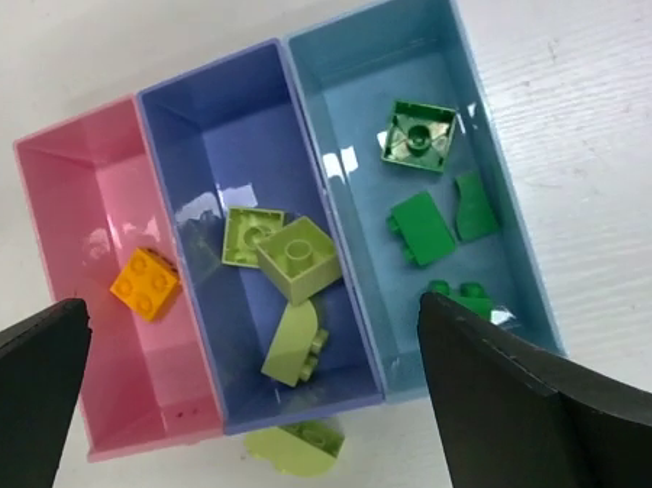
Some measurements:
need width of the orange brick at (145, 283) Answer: around 3.3cm
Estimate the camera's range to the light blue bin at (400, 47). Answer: around 30.0cm
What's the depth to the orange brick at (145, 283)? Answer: around 32.8cm
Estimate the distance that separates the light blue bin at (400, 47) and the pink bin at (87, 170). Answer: around 19.6cm
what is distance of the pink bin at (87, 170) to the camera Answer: around 35.0cm
